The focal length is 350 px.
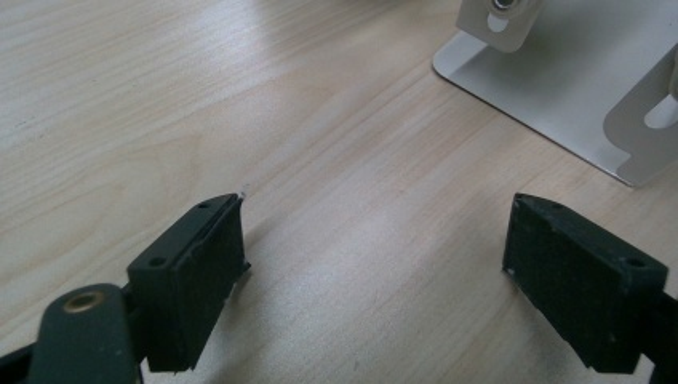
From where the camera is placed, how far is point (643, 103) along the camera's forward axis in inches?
4.17

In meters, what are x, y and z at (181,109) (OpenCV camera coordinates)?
(-0.060, -0.032, 0.134)

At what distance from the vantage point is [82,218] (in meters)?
0.111

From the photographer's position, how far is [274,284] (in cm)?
10.1

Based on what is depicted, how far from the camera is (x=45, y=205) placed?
113mm

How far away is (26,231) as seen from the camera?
0.358ft

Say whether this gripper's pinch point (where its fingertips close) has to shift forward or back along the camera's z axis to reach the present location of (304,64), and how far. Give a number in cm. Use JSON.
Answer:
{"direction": "forward", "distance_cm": 3.3}

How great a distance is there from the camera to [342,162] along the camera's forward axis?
12.2cm

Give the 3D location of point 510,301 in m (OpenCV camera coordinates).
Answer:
(0.050, 0.032, 0.099)

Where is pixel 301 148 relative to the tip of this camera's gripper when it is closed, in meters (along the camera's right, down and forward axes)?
(-0.024, -0.022, 0.012)

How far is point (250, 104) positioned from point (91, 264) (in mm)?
75

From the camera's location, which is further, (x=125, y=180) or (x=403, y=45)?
(x=403, y=45)

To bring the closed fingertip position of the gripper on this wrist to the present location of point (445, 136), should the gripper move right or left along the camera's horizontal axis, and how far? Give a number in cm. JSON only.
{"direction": "right", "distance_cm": 2.9}

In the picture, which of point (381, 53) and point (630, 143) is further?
point (381, 53)

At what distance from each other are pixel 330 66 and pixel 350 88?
1.5cm

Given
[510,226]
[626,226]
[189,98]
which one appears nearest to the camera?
[510,226]

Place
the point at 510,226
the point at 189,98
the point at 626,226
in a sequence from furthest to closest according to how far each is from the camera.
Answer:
1. the point at 189,98
2. the point at 626,226
3. the point at 510,226

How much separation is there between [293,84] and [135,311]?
0.103m

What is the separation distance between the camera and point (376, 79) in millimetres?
141

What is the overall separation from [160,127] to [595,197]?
0.510ft

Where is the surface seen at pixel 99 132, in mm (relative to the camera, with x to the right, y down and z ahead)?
(-89, -22, 128)

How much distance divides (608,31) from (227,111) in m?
0.171

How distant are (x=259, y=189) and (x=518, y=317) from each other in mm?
87

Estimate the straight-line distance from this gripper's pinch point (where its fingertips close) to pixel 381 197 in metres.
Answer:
0.007

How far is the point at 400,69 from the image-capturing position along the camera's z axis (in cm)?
14.4

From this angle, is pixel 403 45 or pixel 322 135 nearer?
pixel 322 135

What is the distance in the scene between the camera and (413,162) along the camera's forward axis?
0.400 feet
